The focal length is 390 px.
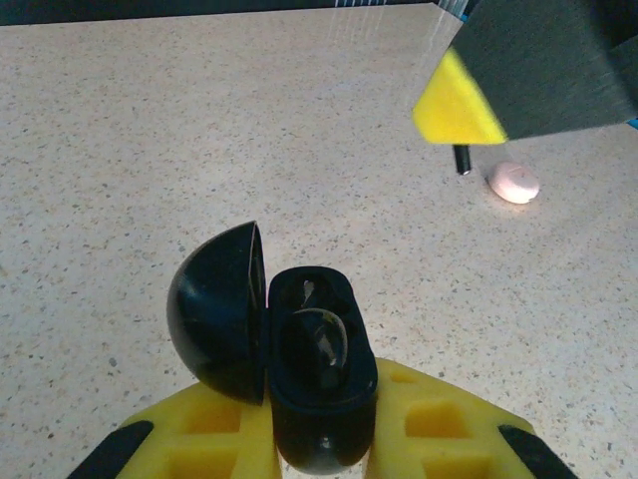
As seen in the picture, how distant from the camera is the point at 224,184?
31.8 centimetres

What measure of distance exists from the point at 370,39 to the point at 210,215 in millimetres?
419

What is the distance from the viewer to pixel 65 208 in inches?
10.70

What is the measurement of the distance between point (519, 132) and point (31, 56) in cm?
45.4

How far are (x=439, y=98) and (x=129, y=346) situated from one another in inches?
8.07

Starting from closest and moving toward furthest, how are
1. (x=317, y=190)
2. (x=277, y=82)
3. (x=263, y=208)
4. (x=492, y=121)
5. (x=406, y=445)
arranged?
(x=406, y=445), (x=492, y=121), (x=263, y=208), (x=317, y=190), (x=277, y=82)

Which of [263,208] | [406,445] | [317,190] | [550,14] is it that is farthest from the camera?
[317,190]

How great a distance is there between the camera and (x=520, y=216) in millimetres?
369

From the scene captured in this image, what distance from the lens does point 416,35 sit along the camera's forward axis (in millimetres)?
614

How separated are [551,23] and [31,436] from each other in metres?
0.264

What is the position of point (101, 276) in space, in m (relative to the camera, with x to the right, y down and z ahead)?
(-0.138, 0.024, 0.244)

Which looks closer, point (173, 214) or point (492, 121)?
point (492, 121)

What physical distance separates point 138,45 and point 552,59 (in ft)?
1.477

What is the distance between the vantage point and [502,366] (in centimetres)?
26.1

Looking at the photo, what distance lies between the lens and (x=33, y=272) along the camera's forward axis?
23.7 centimetres

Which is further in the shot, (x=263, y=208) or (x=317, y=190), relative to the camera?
(x=317, y=190)

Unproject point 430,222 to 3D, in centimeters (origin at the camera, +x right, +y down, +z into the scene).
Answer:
(9.7, -1.5, 33.8)

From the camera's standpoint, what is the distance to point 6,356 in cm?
20.4

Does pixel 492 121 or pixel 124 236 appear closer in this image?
pixel 492 121

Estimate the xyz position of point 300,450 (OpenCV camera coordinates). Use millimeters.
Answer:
(-3, 36, 65)

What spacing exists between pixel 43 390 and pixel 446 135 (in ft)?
0.748

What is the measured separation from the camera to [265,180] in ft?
1.083

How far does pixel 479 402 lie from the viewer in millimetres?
65
